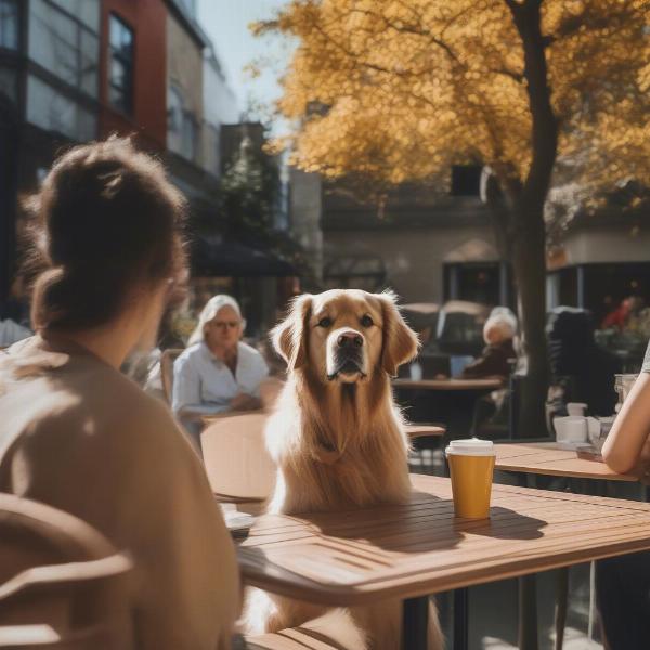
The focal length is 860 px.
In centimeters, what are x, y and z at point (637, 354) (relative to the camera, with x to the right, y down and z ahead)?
(351, 33, 961)

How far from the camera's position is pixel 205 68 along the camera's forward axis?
1720 cm

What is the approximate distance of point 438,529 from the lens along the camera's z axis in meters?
1.79

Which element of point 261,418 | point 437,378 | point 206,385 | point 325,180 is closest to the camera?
point 261,418

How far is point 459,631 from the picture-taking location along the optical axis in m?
1.95

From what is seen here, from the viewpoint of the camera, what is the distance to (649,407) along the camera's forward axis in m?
2.23

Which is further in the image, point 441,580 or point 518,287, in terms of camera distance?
point 518,287

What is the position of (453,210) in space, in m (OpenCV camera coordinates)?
(2.21, -1.97, 14.74)

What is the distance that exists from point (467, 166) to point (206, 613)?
997cm

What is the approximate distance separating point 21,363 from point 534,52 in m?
8.00

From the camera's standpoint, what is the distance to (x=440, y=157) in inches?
418

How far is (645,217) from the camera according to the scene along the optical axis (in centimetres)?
1241

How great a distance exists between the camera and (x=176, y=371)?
18.3 ft

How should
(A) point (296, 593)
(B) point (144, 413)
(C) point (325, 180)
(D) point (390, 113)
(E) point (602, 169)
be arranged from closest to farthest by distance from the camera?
(B) point (144, 413)
(A) point (296, 593)
(D) point (390, 113)
(E) point (602, 169)
(C) point (325, 180)

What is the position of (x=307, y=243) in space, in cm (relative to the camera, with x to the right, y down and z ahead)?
(-34, -156, 1634)

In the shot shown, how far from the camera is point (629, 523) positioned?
1821mm

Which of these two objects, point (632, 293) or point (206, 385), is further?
point (632, 293)

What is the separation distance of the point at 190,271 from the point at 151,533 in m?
0.51

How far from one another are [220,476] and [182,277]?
190 centimetres

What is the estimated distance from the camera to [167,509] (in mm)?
1049

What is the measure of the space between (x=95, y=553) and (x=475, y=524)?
1029mm

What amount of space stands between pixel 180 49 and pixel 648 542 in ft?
52.5
